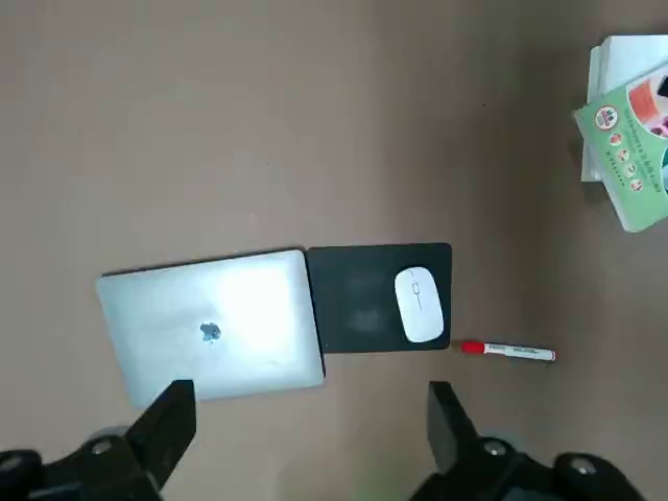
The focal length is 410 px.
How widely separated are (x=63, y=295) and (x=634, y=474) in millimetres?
936

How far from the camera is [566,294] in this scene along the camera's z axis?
593 mm

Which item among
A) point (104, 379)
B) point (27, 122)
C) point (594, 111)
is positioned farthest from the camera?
point (104, 379)

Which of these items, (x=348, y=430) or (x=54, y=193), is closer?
(x=54, y=193)

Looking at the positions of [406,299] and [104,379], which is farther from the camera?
[104,379]

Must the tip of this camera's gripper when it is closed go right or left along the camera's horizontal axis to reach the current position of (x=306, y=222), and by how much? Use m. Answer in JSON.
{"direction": "left", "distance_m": 0.033}

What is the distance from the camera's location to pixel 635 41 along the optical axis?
49.0cm

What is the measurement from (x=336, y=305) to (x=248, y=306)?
5.00 inches

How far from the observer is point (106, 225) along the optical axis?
573 millimetres

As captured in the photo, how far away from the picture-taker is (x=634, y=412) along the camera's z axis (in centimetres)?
63.0

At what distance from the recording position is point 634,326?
60.2 cm

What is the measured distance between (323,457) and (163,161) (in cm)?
51.2

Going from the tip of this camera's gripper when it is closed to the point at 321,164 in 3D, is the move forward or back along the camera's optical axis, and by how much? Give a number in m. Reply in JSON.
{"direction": "forward", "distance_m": 0.401}

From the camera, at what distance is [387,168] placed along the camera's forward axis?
55.8 cm

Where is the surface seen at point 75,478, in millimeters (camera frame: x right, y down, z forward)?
(-57, 49, 88)

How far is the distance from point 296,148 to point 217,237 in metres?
0.168

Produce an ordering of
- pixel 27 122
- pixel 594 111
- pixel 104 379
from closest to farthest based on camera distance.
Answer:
pixel 594 111, pixel 27 122, pixel 104 379

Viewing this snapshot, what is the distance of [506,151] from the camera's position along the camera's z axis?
1.817ft

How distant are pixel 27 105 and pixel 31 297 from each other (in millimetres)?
272

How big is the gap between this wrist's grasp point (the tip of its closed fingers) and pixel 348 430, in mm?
532

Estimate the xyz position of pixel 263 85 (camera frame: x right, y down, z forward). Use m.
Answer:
(-0.096, -0.228, 0.537)

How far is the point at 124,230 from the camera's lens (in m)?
0.575

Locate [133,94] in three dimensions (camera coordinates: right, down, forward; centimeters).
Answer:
(-27.2, -21.7, 53.9)

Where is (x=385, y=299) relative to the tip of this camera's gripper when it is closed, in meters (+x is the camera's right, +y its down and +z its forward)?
(0.081, 0.012, 0.435)

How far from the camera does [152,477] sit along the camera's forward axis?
0.109 metres

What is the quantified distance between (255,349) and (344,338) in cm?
13.4

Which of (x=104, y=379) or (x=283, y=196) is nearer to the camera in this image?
(x=283, y=196)
